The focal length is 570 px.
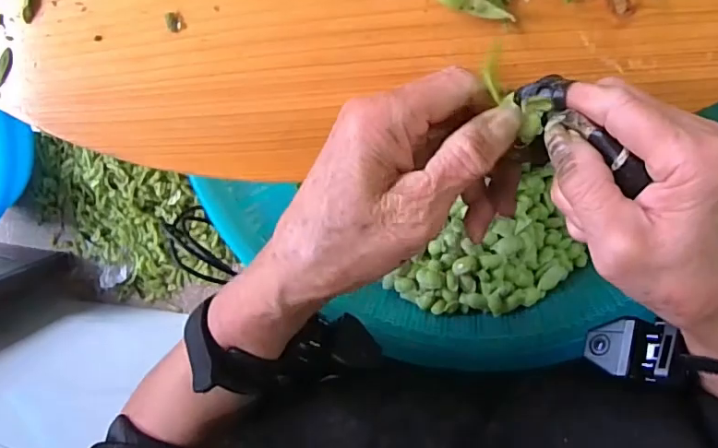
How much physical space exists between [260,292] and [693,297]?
183 mm

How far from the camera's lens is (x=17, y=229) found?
1.223 m

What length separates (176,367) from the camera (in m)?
0.313

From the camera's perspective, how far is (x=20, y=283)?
4.041ft

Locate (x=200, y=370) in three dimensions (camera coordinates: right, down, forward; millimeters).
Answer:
(-82, 78, 278)

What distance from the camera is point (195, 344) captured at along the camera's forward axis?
284mm

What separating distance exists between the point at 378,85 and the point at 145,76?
0.137 meters

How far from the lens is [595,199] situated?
208mm

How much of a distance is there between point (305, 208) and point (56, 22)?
22.0 cm

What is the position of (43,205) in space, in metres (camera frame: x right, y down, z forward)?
(-0.755, 0.001, 1.205)

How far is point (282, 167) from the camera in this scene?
1.002 feet

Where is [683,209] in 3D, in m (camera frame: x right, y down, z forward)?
(0.121, -0.001, 0.190)

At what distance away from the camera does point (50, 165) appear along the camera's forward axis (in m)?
1.133

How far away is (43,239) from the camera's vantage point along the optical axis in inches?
48.22

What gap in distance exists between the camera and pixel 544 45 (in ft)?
0.862

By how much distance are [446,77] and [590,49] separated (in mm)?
88

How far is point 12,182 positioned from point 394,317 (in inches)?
40.64
